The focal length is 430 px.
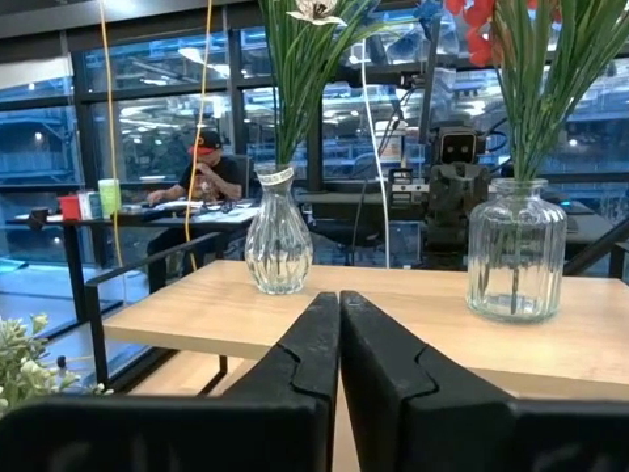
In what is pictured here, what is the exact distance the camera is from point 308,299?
364 millimetres

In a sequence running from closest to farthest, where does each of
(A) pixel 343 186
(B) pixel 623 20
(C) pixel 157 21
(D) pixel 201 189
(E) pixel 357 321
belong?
(E) pixel 357 321 → (B) pixel 623 20 → (A) pixel 343 186 → (D) pixel 201 189 → (C) pixel 157 21

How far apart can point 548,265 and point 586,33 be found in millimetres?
151

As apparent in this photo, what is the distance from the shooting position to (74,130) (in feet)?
11.52

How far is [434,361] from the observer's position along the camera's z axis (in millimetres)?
70

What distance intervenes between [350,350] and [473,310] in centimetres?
27.0

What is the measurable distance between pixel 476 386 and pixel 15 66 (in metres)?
4.48

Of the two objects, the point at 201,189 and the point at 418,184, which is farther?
the point at 201,189

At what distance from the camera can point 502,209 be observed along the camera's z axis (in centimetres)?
30.9

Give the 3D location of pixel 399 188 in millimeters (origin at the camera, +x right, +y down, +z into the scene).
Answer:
(123, -70, 633)

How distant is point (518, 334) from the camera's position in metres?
0.29

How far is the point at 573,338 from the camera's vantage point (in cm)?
28.2

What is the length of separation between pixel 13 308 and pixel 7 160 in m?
1.53

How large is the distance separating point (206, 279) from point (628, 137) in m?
3.27

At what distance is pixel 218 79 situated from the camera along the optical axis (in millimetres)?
3351

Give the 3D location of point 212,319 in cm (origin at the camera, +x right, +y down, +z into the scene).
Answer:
(-7.9, 6.4, 32.3)

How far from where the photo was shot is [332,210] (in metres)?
1.18

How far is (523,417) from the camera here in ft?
0.12

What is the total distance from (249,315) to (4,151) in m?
4.41

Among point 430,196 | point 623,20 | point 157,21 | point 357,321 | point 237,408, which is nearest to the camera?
point 237,408

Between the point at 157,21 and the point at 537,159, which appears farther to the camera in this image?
the point at 157,21

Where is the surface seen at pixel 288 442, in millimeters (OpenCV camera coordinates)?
(-2, 17, 35)
